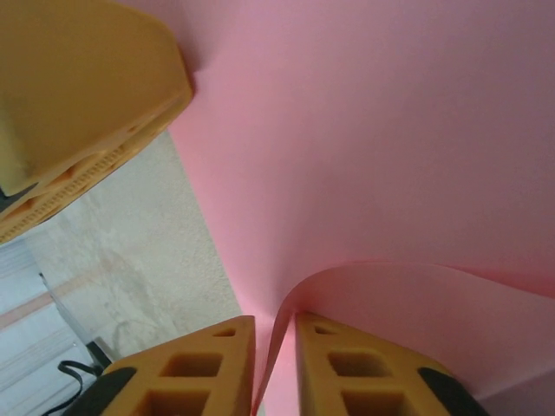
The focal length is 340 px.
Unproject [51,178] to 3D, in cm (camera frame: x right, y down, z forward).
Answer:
(-3.7, -0.5, 5.6)

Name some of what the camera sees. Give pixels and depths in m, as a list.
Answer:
- paper [390, 156]: 0.055 m

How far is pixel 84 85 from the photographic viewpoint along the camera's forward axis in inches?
2.21

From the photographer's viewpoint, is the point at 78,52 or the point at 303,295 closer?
the point at 78,52

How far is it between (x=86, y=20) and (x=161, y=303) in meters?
0.144

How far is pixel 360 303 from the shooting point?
0.074m

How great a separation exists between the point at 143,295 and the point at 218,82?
0.150 m

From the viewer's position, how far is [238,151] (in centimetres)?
8.1

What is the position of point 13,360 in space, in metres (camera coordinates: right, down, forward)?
(-0.454, 0.267, 0.588)

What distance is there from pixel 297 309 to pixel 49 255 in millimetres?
407

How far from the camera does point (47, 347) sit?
24.57 inches

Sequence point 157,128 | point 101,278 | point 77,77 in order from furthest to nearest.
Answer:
point 101,278 > point 157,128 > point 77,77

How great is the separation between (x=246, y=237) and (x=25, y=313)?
2.217ft

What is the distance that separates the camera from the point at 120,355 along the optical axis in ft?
1.138

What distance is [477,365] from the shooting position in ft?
0.199

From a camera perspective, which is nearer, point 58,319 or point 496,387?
point 496,387

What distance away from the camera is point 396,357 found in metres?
0.068

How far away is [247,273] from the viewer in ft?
0.330
